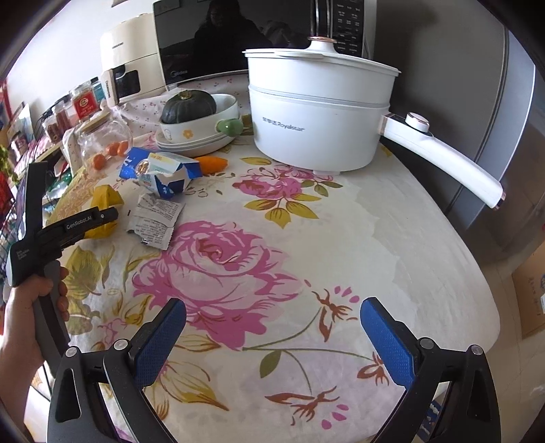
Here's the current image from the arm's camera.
- does the camera sit more than 600 millimetres from the point at [346, 172]
Write 1 for yes and 0 for no.
- 0
- The point at [164, 165] closer than 200 millimetres to the lens? Write 1 for yes and 0 for no.
- 0
- How far from the camera would you say the point at [292, 61] is?
- 166 millimetres
- The point at [417, 234] or the point at [260, 144]: which one is nearer the camera?
- the point at [417, 234]
